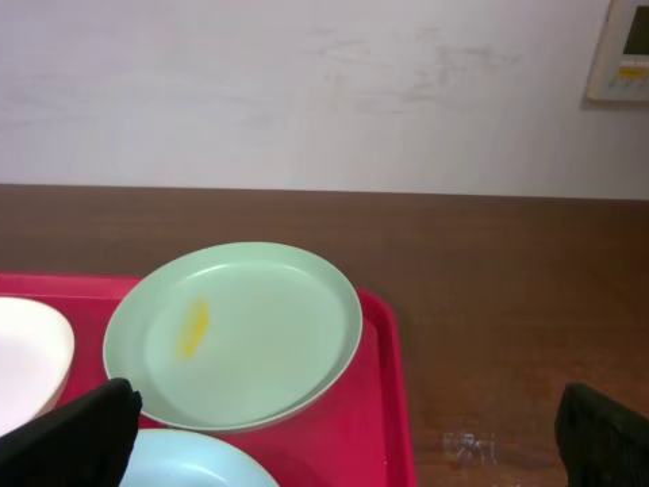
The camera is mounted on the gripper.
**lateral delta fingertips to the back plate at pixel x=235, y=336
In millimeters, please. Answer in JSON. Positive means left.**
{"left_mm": 87}

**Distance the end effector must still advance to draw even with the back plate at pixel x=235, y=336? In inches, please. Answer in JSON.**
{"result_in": 8.2}

